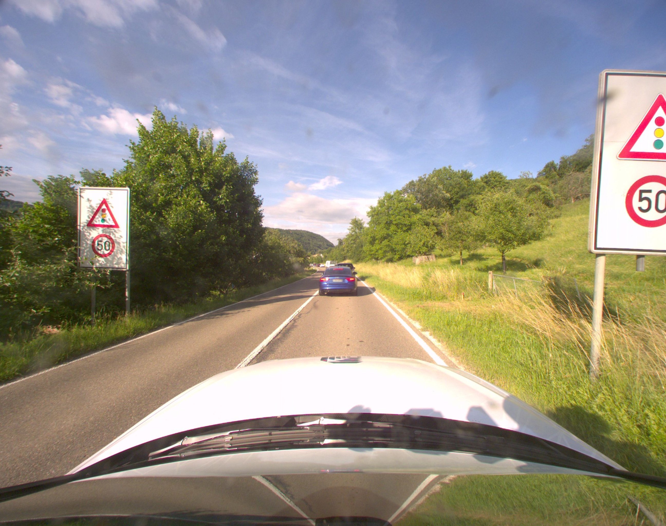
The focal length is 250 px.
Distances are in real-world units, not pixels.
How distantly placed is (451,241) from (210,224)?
1934cm

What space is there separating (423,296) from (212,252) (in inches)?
354

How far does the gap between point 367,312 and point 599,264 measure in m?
5.23

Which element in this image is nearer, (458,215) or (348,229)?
(458,215)

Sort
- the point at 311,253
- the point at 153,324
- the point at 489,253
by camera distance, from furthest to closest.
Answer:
the point at 311,253 > the point at 489,253 > the point at 153,324

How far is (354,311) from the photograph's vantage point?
25.3 feet

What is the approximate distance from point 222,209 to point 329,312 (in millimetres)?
9147

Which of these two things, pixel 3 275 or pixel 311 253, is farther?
pixel 311 253

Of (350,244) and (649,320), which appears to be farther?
(350,244)

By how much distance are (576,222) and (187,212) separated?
36.0 feet

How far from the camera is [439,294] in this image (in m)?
10.7

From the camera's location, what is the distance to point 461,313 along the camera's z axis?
21.3ft

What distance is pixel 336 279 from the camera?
1104cm

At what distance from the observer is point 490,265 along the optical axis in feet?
67.8

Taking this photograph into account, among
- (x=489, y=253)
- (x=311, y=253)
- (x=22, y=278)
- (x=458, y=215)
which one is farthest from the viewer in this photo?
(x=311, y=253)

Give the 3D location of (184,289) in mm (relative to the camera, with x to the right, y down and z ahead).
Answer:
(-6120, 1104, 9965)

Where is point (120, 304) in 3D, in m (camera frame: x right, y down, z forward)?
(-7.44, 1.45, 8.54)

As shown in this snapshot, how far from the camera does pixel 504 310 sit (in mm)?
5695

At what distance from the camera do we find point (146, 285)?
8.83m

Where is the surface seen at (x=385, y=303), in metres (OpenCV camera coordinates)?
(1.74, 1.53, 9.11)

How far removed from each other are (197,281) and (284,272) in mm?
18350

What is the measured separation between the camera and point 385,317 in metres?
6.87

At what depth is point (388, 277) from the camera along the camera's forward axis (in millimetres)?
18437
